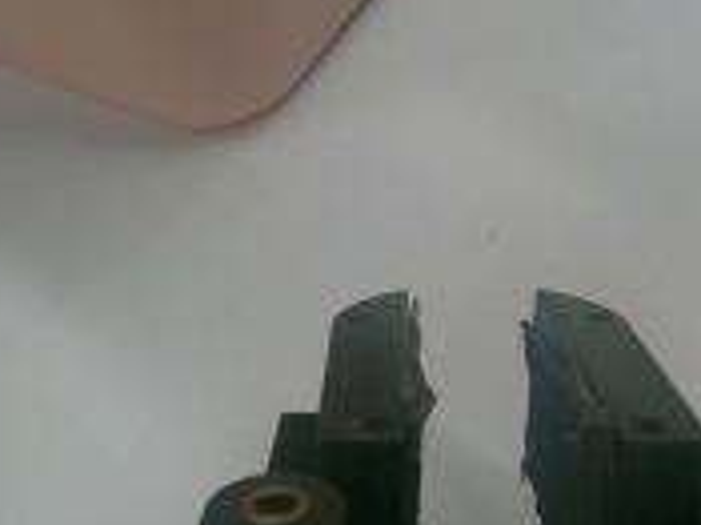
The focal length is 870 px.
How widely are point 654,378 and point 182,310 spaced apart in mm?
100

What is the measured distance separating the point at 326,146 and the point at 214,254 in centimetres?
3.2

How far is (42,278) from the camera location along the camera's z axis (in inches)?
6.81

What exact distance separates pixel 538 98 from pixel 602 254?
40 millimetres

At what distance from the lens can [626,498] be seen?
0.072 meters

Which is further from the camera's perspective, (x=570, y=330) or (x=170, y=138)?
(x=170, y=138)

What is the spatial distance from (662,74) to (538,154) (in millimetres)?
31

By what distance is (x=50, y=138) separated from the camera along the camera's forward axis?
0.641ft

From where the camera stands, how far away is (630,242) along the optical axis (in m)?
0.150

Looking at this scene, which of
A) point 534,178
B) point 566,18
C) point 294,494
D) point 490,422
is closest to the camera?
point 294,494

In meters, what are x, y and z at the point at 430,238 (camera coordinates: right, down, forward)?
(0.015, -0.004, 0.160)

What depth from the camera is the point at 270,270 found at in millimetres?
163

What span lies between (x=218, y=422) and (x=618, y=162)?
0.087m

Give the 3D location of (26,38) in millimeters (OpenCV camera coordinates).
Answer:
(-67, -46, 187)

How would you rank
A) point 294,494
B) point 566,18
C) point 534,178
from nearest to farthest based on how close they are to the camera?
point 294,494 < point 534,178 < point 566,18

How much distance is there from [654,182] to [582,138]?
0.056 feet

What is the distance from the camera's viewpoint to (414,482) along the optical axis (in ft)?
0.259

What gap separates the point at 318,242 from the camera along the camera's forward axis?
164 mm

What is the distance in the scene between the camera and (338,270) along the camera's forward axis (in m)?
0.159

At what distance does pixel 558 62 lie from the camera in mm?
179

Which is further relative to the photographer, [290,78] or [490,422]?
[290,78]

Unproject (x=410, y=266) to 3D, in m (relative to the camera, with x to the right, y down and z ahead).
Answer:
(0.011, 0.001, 0.157)

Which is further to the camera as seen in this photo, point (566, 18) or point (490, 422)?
point (566, 18)
